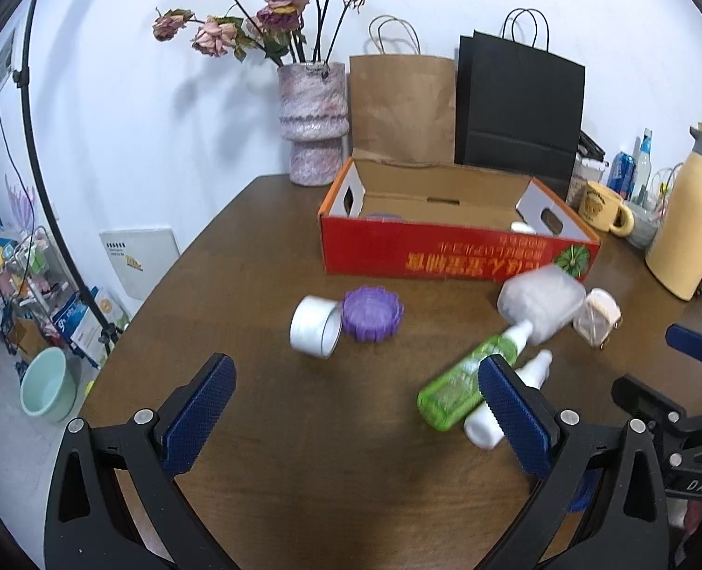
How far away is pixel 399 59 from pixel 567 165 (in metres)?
0.39

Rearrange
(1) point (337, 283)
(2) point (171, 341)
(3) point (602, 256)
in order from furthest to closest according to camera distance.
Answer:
(3) point (602, 256), (1) point (337, 283), (2) point (171, 341)

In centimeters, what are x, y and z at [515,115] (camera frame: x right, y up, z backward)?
(29.7, 30.1, -38.8)

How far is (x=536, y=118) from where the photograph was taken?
0.38 metres

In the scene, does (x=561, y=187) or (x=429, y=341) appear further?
(x=561, y=187)

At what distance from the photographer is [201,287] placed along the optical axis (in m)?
0.30

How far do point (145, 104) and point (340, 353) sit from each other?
79.1cm

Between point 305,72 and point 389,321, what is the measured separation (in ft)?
1.36

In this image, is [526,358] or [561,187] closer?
[526,358]

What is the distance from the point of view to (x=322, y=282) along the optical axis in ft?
0.99

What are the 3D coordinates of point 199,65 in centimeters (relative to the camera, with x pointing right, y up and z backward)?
(-35.4, 49.8, -44.6)

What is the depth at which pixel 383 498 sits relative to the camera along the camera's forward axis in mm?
139

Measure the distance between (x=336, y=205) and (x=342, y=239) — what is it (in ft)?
0.19

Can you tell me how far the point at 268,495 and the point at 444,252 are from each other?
0.841 feet

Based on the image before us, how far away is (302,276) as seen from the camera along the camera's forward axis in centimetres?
30.9

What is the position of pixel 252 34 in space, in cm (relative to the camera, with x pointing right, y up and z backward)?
(-18.0, 44.4, -34.5)

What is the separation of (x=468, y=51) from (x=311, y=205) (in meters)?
0.40

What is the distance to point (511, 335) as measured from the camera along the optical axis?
0.20 m

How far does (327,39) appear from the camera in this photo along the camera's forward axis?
417 millimetres

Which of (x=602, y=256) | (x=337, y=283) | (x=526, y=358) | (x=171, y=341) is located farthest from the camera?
(x=602, y=256)

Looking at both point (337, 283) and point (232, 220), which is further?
point (232, 220)

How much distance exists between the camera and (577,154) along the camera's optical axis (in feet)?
1.32

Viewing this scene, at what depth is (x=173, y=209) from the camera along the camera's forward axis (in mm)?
698
